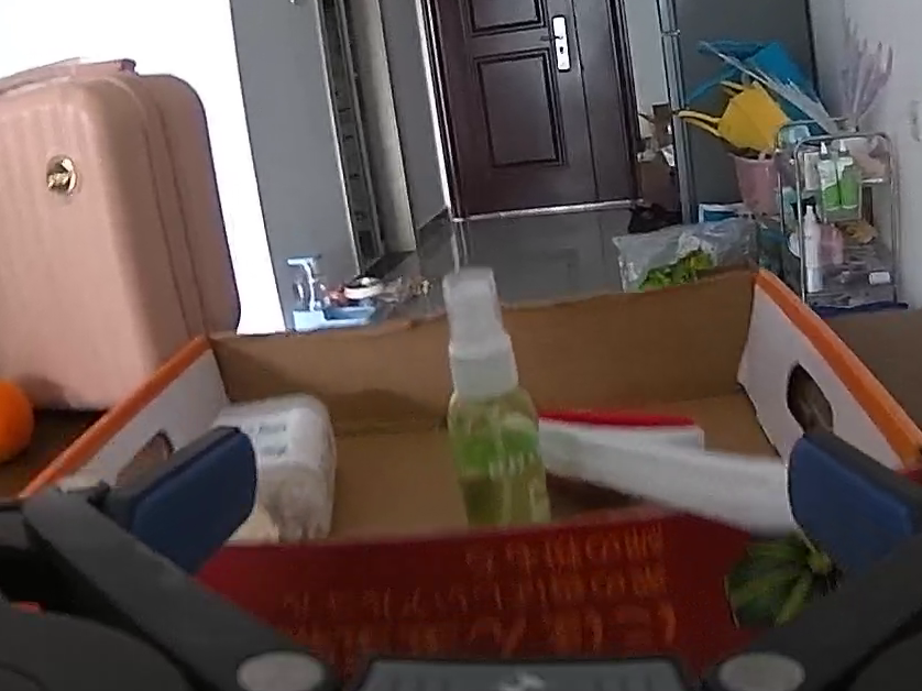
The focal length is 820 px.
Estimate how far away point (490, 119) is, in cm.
496.4
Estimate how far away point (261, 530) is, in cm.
31.2
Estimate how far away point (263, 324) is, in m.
2.991
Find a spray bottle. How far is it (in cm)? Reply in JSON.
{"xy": [495, 427], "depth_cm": 28.3}
